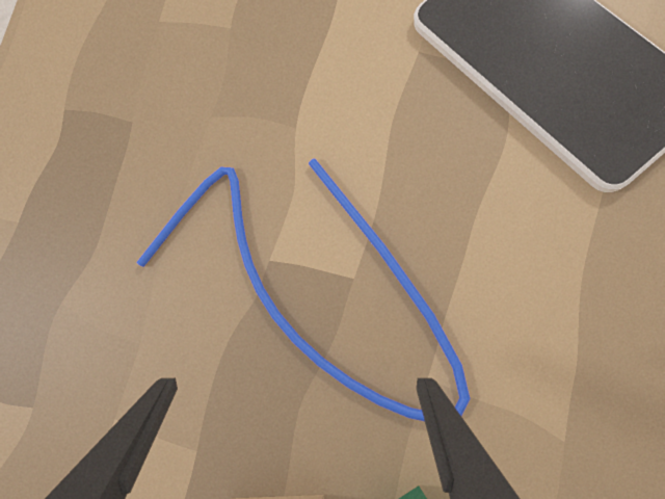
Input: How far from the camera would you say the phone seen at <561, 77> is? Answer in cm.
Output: 21.3 cm.
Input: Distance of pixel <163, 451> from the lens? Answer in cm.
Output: 23.1 cm.
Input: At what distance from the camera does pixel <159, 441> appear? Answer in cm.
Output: 23.2 cm.
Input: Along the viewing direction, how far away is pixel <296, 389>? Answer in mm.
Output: 222 mm.
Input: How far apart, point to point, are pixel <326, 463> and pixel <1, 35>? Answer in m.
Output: 2.013 m.
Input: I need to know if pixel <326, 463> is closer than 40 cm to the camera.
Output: Yep.
